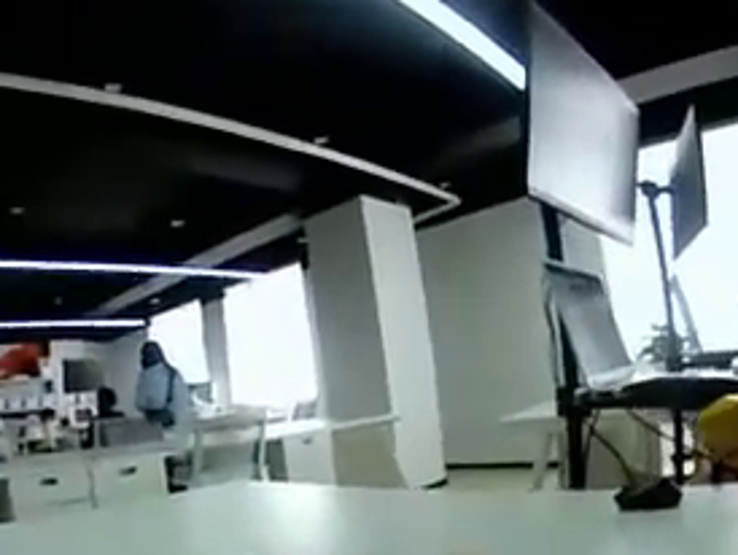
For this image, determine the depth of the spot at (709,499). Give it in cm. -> About 60.8 centimetres.
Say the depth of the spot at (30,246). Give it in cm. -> About 461.8 centimetres.
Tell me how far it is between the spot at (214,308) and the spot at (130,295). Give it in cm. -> About 105.0 centimetres.
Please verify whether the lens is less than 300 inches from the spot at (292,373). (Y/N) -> Y.
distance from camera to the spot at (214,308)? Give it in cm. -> About 629.7 centimetres.
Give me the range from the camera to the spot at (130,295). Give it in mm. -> About 6283 millimetres.
